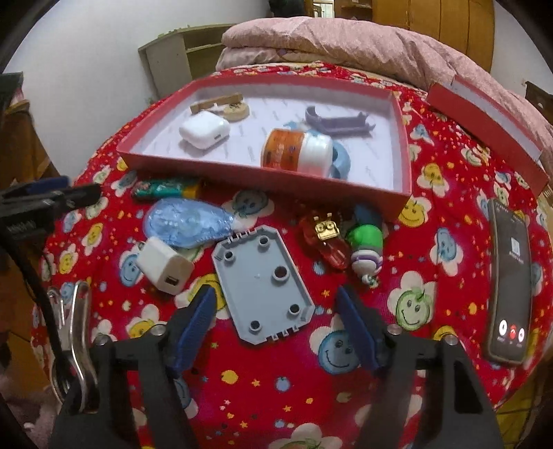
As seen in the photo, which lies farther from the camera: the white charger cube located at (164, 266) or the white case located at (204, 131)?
the white case

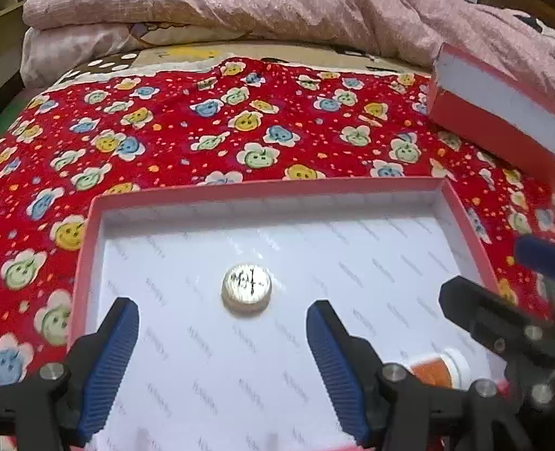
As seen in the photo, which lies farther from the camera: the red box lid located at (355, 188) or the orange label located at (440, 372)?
the red box lid

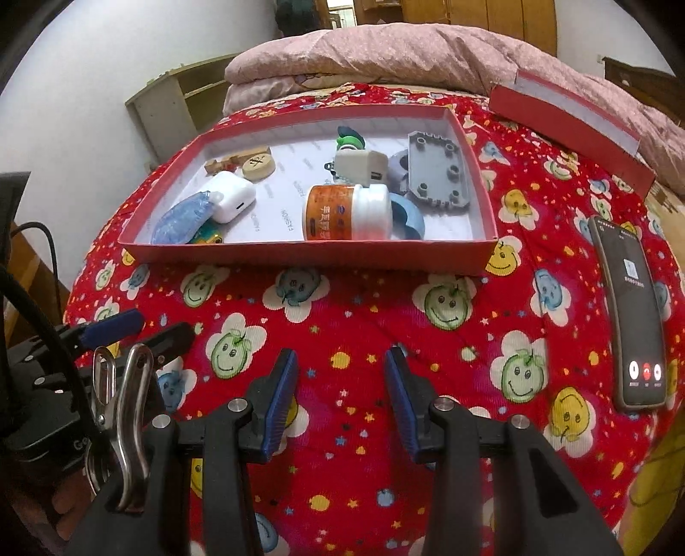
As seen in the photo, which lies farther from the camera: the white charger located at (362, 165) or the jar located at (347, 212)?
the white charger

